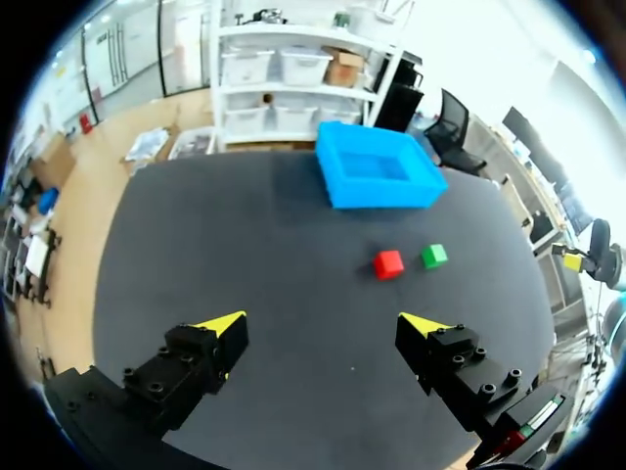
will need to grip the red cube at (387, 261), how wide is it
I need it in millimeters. around 40 millimeters
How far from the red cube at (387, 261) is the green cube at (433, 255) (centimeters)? around 9.5 centimeters
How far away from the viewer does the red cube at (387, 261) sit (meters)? around 0.276 meters
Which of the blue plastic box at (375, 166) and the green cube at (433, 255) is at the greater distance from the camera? the blue plastic box
